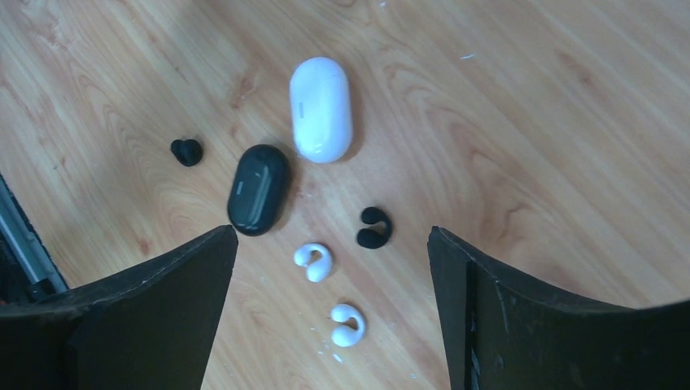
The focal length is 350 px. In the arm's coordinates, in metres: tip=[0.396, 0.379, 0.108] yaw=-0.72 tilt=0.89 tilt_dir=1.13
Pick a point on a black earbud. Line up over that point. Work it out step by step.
Black earbud: at (372, 240)
Where the gripper would land: (375, 216)
Offset right in the image ≈ -0.002 m
Offset up in the image ≈ -0.016 m
Image right, in the arm's axes = (cos(yaw), sin(yaw)) = (cos(-0.72), sin(-0.72)) = (0.752, -0.659)
Image up, in the arm's axes = (-sin(yaw), cos(yaw)) = (0.659, 0.752)
Move = offset right * image right + offset up * image up = -0.002 * (0.752, -0.659) + (-0.016) * (0.659, 0.752) = (-0.012, -0.011) m
Target = tip + move = (0.396, 0.379) + (-0.012, -0.011) = (0.384, 0.368) m
Distance to move = sqrt((-0.012)^2 + (-0.011)^2) = 0.016 m
Lined up to begin with (within 0.02 m)? 0.016 < 0.02, so yes
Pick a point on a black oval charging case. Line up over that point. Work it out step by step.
Black oval charging case: at (262, 175)
Where the gripper would land: (375, 216)
Offset right in the image ≈ -0.075 m
Offset up in the image ≈ 0.028 m
Image right, in the arm's axes = (cos(yaw), sin(yaw)) = (cos(-0.72), sin(-0.72)) = (0.752, -0.659)
Image up, in the arm's axes = (-sin(yaw), cos(yaw)) = (0.659, 0.752)
Move = offset right * image right + offset up * image up = -0.075 * (0.752, -0.659) + 0.028 * (0.659, 0.752) = (-0.038, 0.070) m
Target = tip + move = (0.396, 0.379) + (-0.038, 0.070) = (0.358, 0.449) m
Distance to move = sqrt((-0.038)^2 + 0.070^2) = 0.080 m
Lined up to begin with (within 0.02 m)? 0.080 >= 0.02, so no
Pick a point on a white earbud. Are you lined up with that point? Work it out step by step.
White earbud: at (346, 336)
Where the gripper would land: (375, 216)
Offset right in the image ≈ -0.020 m
Offset up in the image ≈ -0.083 m
Image right, in the arm's axes = (cos(yaw), sin(yaw)) = (cos(-0.72), sin(-0.72)) = (0.752, -0.659)
Image up, in the arm's axes = (-sin(yaw), cos(yaw)) = (0.659, 0.752)
Move = offset right * image right + offset up * image up = -0.020 * (0.752, -0.659) + (-0.083) * (0.659, 0.752) = (-0.070, -0.049) m
Target = tip + move = (0.396, 0.379) + (-0.070, -0.049) = (0.326, 0.330) m
Distance to move = sqrt((-0.070)^2 + (-0.049)^2) = 0.085 m
Lined up (within 0.02 m)? 0.085 >= 0.02, so no
